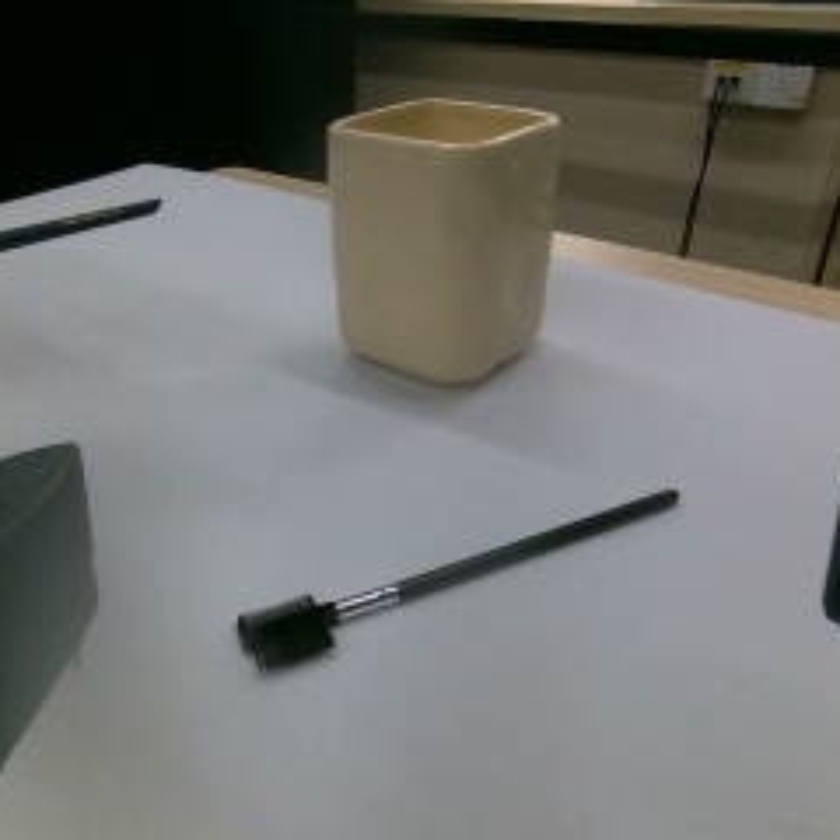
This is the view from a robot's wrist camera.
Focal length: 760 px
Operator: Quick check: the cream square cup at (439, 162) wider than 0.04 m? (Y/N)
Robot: Y
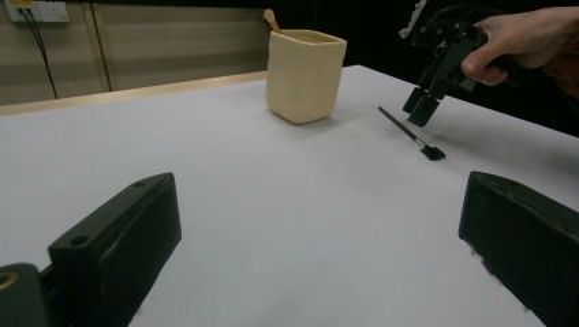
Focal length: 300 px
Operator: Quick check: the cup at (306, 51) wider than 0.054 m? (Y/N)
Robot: Y
